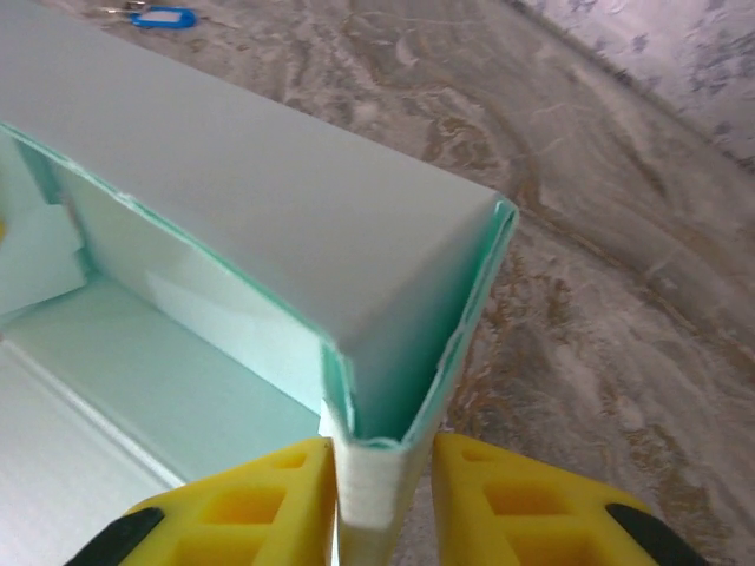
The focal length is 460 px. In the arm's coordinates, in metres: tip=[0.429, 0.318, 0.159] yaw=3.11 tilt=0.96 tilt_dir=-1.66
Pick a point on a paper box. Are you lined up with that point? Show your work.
Paper box: at (201, 211)
Spot straight below the gripper: (361, 504)
Error right in the picture ≈ -0.034 m
Error up in the picture ≈ 0.036 m
Picture right, in the arm's axes = (cos(yaw), sin(yaw)) = (cos(3.11), sin(3.11)) = (-1.000, 0.032)
Picture up, in the arm's axes = (-sin(yaw), cos(yaw)) = (-0.032, -1.000)
Move = error right * picture right + error up * picture up = -0.034 * (-1.000, 0.032) + 0.036 * (-0.032, -1.000) = (0.033, -0.037) m
Target = tip + move = (0.429, 0.318) + (0.033, -0.037) = (0.462, 0.281) m
Length of the move = sqrt(0.033^2 + (-0.037)^2) = 0.050 m
Lined up (within 0.02 m)? 0.050 >= 0.02, so no
